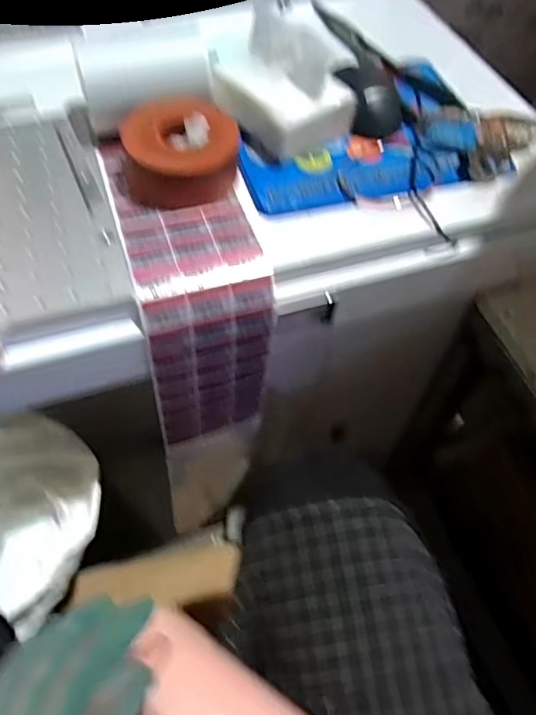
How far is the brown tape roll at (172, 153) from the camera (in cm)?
49.9
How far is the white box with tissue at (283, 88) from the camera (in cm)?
53.6
